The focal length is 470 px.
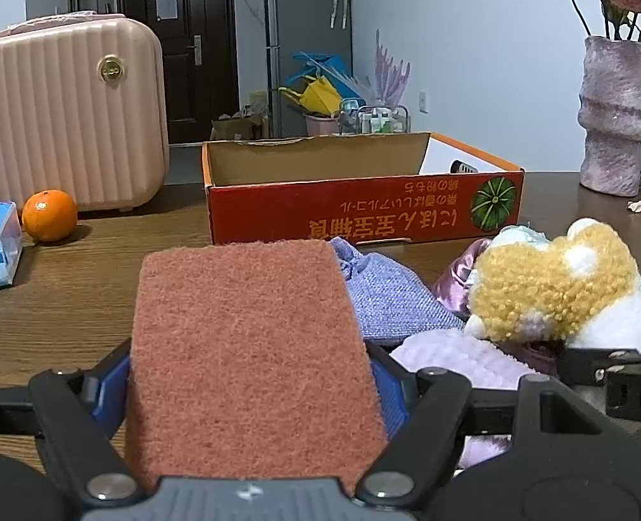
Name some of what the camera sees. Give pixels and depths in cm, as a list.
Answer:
- rust-red sponge [249, 360]: 12.5 cm
- table [14, 316]: 31.6 cm

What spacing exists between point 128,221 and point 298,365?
17.62 inches

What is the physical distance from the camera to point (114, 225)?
50.0 cm

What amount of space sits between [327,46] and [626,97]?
8.510ft

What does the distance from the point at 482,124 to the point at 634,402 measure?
4.754 ft

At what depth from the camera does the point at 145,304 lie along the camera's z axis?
13.7cm

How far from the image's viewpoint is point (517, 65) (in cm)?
119.4

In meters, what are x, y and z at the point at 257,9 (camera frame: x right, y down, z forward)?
(-0.560, -2.468, 4.172)

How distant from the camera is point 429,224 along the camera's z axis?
45.4cm

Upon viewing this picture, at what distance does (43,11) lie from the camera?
2.231 m

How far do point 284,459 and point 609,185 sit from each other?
28.14 inches

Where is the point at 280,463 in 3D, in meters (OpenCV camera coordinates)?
(-0.008, 0.049, 0.107)

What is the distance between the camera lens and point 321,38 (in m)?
2.821

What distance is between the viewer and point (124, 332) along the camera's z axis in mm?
311

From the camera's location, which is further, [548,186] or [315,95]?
[315,95]

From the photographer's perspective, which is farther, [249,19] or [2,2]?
[249,19]

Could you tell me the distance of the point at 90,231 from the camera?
0.484m

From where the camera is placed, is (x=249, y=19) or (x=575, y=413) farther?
(x=249, y=19)
